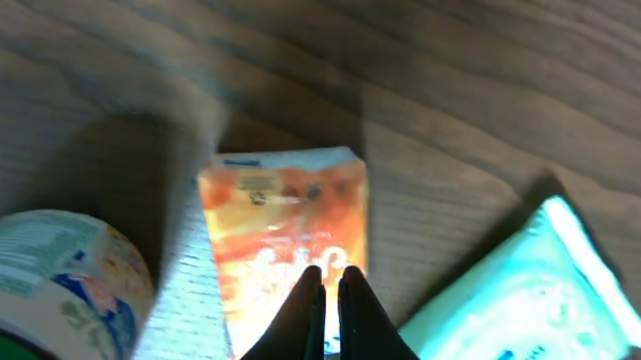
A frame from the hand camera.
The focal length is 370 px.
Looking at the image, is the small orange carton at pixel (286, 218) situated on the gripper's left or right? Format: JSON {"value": "left"}
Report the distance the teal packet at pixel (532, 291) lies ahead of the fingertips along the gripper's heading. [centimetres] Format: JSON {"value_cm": 4.0}
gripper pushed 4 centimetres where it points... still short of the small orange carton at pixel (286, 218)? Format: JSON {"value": false}
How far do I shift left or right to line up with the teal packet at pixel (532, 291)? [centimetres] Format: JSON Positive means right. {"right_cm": 8.4}
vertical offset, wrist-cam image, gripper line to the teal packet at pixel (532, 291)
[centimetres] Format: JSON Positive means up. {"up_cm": -4.4}
